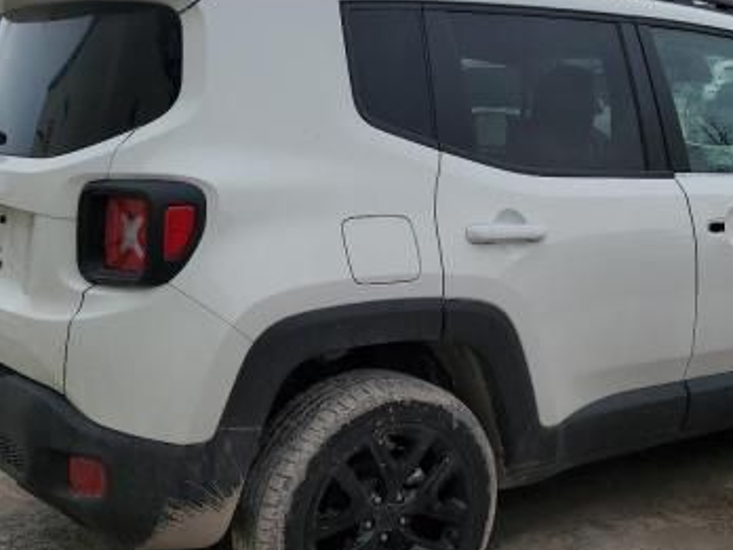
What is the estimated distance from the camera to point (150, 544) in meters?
2.55

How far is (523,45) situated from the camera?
121 inches

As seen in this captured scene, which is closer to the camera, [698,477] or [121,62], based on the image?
[121,62]

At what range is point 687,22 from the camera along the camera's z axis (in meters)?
3.43

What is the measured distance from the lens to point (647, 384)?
3.22 m

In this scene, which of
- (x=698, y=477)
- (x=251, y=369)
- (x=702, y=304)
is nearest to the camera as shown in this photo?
(x=251, y=369)

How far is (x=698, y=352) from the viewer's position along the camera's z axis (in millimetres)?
3282

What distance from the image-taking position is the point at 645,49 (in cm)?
329

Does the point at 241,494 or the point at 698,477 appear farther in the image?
the point at 698,477

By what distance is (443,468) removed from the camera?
2798 millimetres

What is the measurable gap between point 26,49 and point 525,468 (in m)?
1.89

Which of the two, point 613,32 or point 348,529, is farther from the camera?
point 613,32

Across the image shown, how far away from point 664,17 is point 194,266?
190 cm

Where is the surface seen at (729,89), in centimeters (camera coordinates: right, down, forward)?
(130, -66, 357)

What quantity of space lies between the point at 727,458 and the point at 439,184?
214 centimetres

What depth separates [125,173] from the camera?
8.00ft

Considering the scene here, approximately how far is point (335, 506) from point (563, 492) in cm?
144

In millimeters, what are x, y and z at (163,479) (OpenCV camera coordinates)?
(-482, 488, 2440)

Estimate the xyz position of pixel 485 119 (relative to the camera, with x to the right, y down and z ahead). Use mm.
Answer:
(344, -448, 2917)

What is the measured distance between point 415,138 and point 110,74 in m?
0.80

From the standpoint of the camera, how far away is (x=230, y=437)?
2.50 m

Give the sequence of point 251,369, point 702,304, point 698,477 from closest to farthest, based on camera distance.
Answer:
point 251,369 < point 702,304 < point 698,477

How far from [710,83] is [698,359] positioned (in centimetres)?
98
